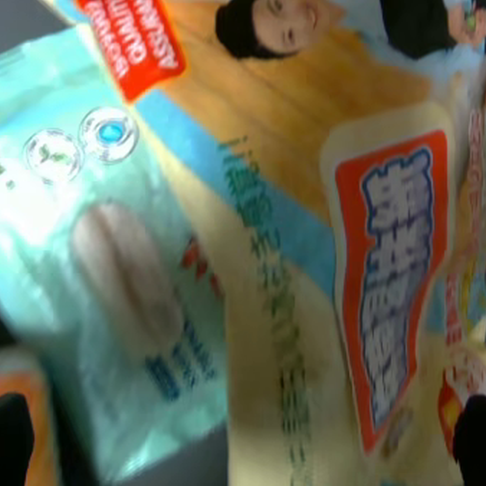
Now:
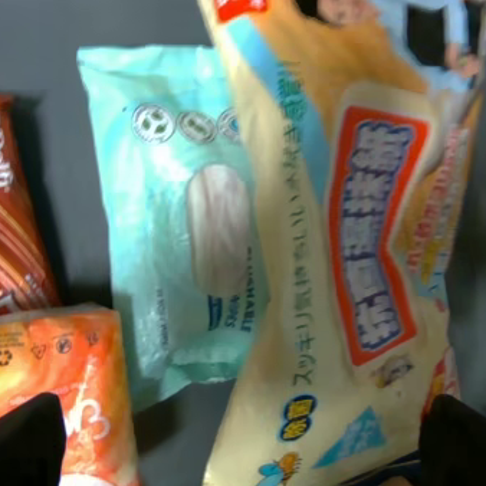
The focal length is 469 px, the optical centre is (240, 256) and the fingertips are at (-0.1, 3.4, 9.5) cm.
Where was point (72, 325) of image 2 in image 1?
out of view
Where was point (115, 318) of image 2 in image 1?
[40, 382]
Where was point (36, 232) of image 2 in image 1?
out of view
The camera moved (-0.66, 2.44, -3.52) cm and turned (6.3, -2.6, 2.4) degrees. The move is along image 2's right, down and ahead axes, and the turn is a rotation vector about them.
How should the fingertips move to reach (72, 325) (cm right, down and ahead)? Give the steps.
In image 1: out of view, so can't triangulate
Depth ~ 14.3 cm
Right of the camera = (x - centre x) * depth / focal length = (72 - 240) * 14.3 / 469 = -5.1 cm
Down from the camera = (y - centre y) * depth / focal length = (325 - 256) * 14.3 / 469 = 2.1 cm
Offset = (right, down, depth) - fingertips = (-5.1, 2.1, 14.3) - (-0.1, 3.4, 9.5) = (-5.0, -1.3, 4.8) cm
Between the fingers? no
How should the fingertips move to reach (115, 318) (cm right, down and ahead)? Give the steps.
In image 1: (40, 382)
Lens distortion: small
Without the rotation = (40, 382) rotated by (-6.3, 2.6, -2.4) degrees = (64, 444)
Shift in y = 444 - 318 = 126 px
Pixels from centre = 444 - 256 = 188 px
Depth = (focal length * move down - pixels from centre * move ahead) / shift = (469 * 2.44 - 188 * (-3.52)) / 126 = (1144.36 - (-661.76)) / 126 = 1806.12 / 126 = 14.3 cm
Right of the camera = (x - centre x) * depth / focal length = (115 - 240) * 14.3 / 469 = -3.8 cm
Down from the camera = (y - centre y) * depth / focal length = (318 - 256) * 14.3 / 469 = 1.9 cm
Offset = (right, down, depth) - fingertips = (-3.8, 1.9, 14.3) - (-0.1, 3.4, 9.5) = (-3.7, -1.5, 4.8) cm
Between the fingers? no
